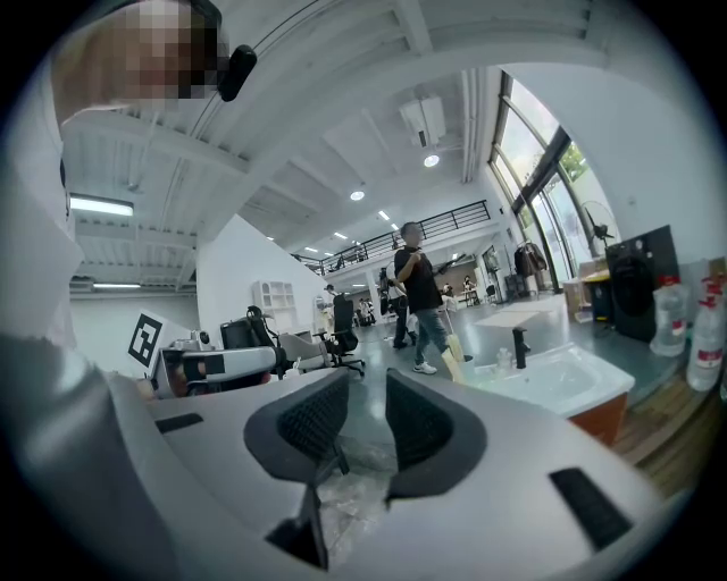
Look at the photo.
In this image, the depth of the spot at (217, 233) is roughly 1.98 m.
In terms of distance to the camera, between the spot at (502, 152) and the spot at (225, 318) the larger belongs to the spot at (502, 152).
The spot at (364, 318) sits 7.53 m from the camera.
